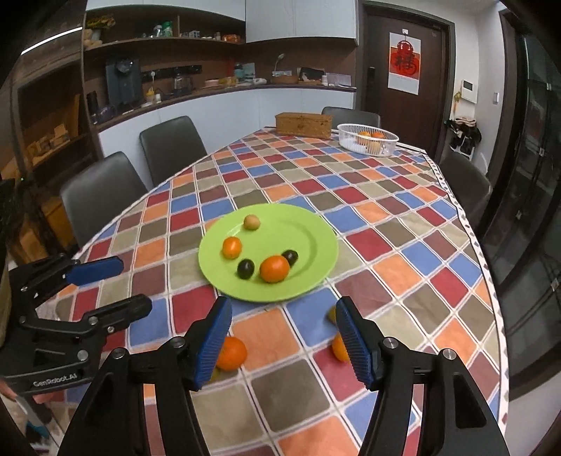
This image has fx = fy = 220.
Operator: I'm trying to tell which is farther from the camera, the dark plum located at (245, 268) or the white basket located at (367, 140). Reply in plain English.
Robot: The white basket is the farther one.
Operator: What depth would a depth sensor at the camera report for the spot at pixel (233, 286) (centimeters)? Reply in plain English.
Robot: I'd say 28.1 cm.
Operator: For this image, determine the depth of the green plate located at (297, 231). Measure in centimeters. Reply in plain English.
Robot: Estimated at 38.2 cm.
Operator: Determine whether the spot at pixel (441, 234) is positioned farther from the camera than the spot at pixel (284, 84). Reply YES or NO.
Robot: NO
